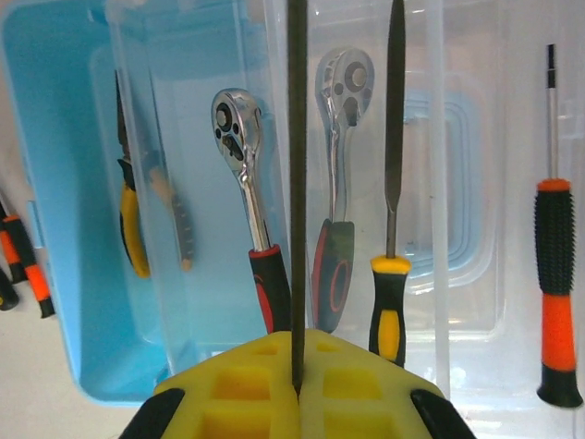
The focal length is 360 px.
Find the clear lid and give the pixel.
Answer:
(460,136)

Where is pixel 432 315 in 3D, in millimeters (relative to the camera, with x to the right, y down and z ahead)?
(107, 73, 276)

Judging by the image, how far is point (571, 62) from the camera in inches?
8.98

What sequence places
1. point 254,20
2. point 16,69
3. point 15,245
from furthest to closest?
1. point 15,245
2. point 16,69
3. point 254,20

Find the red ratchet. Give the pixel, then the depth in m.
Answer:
(243, 174), 0.187 m

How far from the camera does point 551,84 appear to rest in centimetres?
23.2

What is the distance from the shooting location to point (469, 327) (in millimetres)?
273

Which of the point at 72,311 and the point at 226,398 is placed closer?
the point at 226,398

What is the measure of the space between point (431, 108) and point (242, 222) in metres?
0.159

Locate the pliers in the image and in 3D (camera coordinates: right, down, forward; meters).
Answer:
(132, 220), at (-0.128, 0.001, 0.290)

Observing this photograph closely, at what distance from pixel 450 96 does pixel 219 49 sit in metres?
0.166

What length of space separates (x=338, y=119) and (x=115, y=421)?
0.359 metres

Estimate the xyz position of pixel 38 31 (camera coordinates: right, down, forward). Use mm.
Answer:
(-161, -119, 228)

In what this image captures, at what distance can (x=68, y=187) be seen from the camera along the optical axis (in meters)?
0.255

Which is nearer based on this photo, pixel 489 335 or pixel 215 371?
pixel 215 371

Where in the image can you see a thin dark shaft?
(296, 136)

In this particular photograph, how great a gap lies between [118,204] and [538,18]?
1.073 feet

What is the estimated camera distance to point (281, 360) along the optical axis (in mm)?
74

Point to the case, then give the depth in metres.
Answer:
[54,136], 0.245 metres

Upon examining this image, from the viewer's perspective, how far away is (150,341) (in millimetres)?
319

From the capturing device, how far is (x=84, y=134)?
273 mm

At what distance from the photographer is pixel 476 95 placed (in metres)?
0.241
